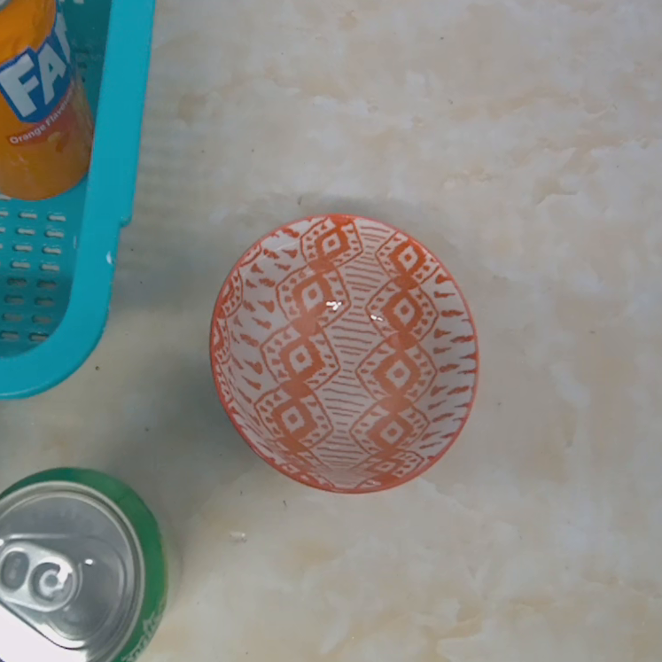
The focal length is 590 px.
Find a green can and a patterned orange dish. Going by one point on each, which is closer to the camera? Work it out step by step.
Green can: pixel (61, 562), depth ≈ 17.4 cm
Patterned orange dish: pixel (345, 337), depth ≈ 29.9 cm
Compare the depths: 17.4 < 29.9
Closer to the camera: green can
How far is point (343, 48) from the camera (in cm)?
35.5
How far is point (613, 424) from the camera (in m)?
0.310
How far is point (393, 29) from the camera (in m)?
0.360
